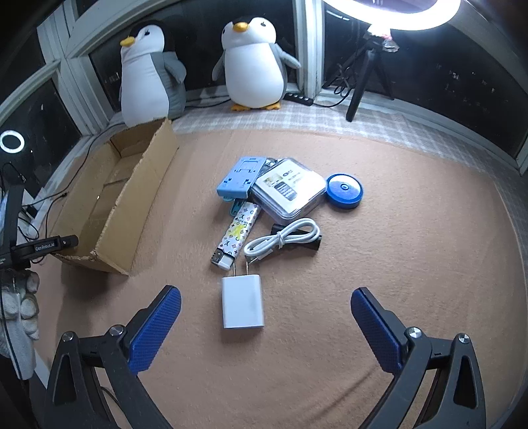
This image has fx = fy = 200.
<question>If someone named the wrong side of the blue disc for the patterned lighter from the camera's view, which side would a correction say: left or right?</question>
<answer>left</answer>
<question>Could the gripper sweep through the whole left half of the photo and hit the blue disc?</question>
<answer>no</answer>
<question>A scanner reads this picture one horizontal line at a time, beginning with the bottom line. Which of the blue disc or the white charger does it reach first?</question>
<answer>the white charger</answer>
